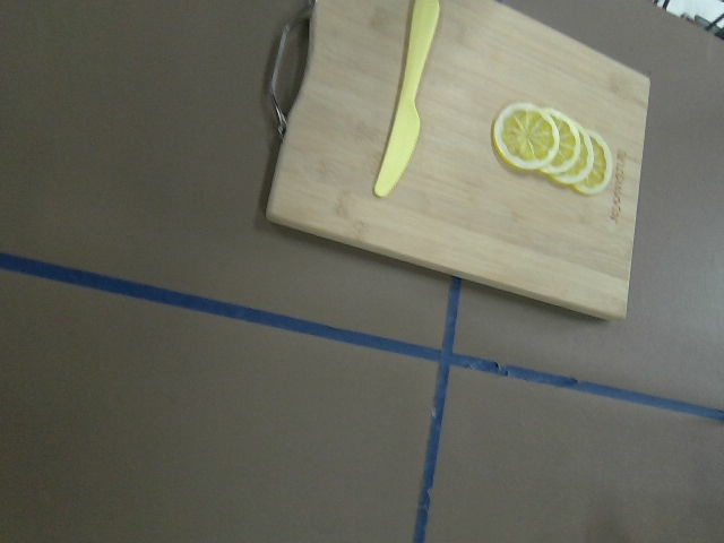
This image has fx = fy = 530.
viewer distance to the surface at column 36, row 481: 12.9 inches
distance from camera to the surface at column 490, row 32: 18.2 inches
depth difference (the surface at column 687, row 248 farther than the surface at column 152, row 217): 6.7 inches
